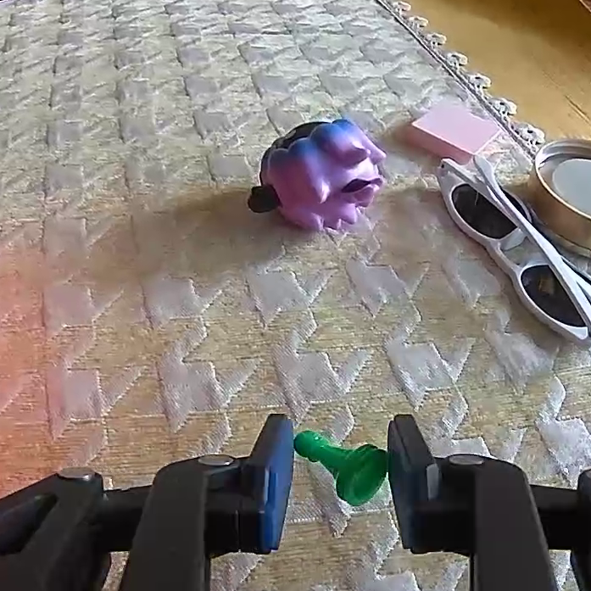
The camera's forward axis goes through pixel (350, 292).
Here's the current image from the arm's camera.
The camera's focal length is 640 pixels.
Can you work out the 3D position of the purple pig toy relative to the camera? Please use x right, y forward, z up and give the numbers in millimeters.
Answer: (-8, 263, 44)
